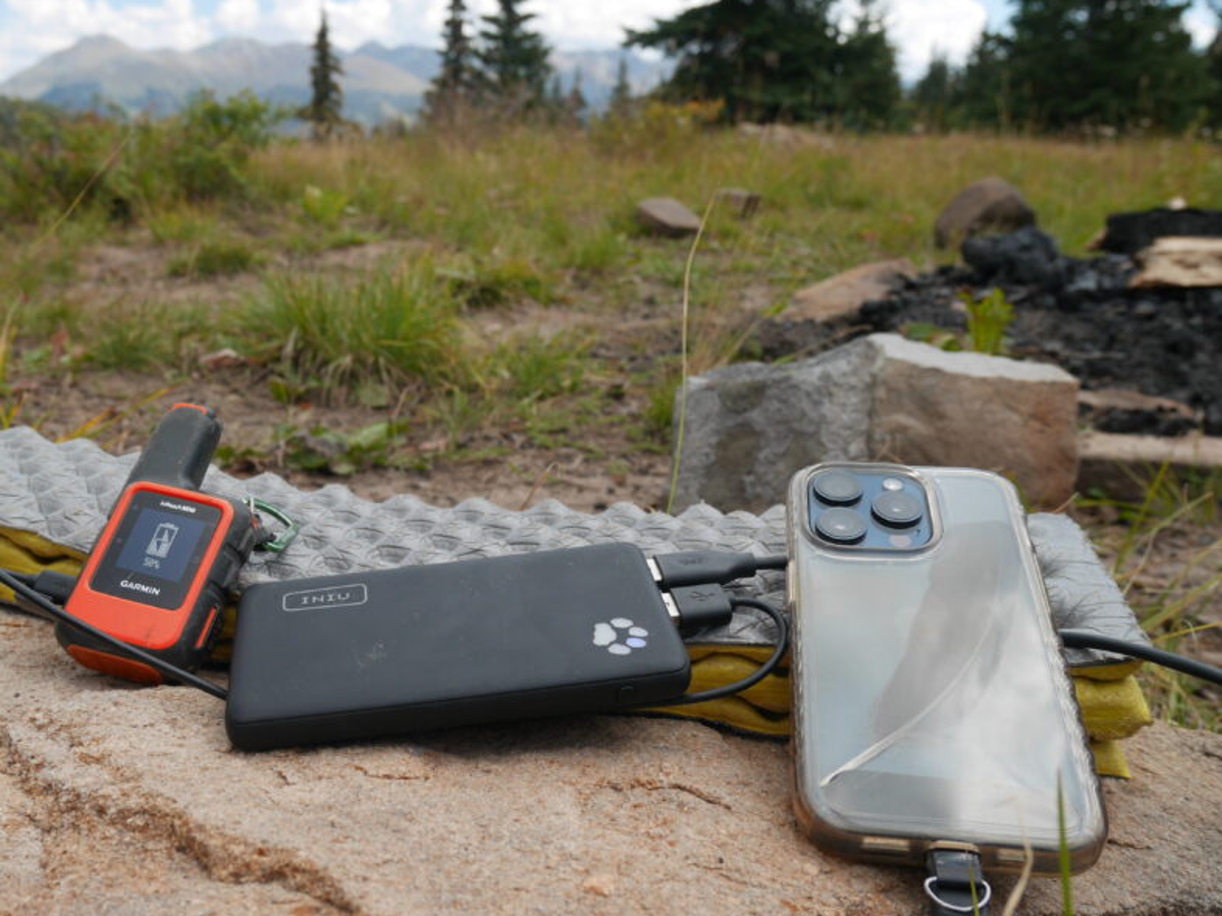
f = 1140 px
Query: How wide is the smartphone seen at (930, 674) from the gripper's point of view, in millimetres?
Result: 79 mm
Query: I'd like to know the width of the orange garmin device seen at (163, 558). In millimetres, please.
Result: 50 mm
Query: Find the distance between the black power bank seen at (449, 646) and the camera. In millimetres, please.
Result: 361 mm
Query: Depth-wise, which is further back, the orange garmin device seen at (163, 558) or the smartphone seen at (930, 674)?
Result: the orange garmin device
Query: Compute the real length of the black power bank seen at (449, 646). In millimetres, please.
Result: 139 mm
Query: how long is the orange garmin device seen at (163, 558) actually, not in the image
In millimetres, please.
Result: 97 mm
